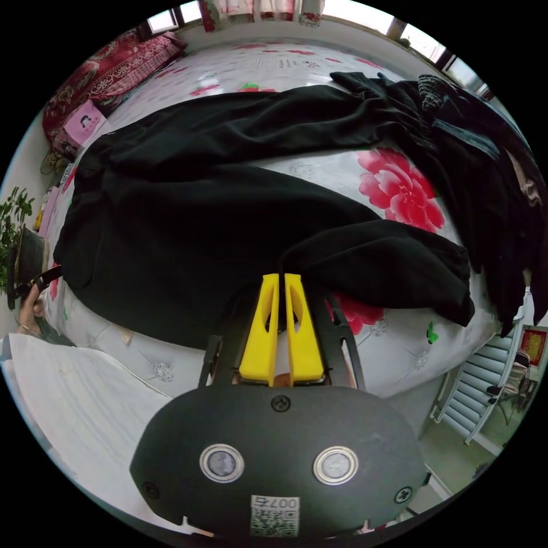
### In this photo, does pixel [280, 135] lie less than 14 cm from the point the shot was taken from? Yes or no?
no

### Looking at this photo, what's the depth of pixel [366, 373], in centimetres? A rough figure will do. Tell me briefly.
The depth of pixel [366, 373] is 21 cm.

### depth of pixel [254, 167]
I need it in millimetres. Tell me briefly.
The estimated depth of pixel [254, 167] from the camera is 218 mm.

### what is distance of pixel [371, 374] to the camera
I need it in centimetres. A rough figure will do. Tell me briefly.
The camera is separated from pixel [371, 374] by 21 cm.

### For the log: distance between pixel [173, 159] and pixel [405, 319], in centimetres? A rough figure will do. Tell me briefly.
The direct distance between pixel [173, 159] and pixel [405, 319] works out to 48 cm.

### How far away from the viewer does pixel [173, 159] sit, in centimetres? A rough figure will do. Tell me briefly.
The distance from the camera to pixel [173, 159] is 19 cm.

